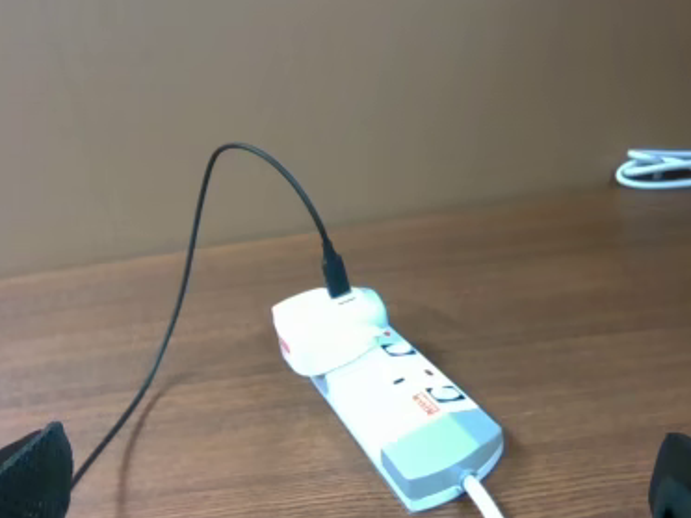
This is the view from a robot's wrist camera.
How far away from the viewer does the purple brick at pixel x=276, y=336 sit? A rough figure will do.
Not in frame.

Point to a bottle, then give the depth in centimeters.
Not found.

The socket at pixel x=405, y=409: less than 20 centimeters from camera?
Nope.

